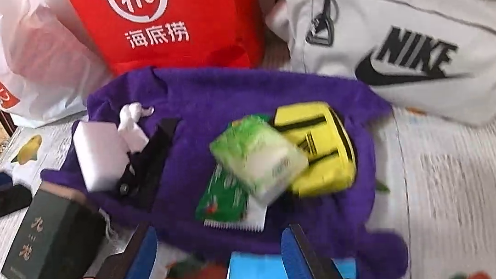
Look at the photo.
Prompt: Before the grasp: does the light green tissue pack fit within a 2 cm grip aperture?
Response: nope

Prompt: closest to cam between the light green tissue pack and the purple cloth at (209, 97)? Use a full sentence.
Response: In this photo, of the light green tissue pack and the purple cloth at (209, 97), the one closer to the camera is the light green tissue pack.

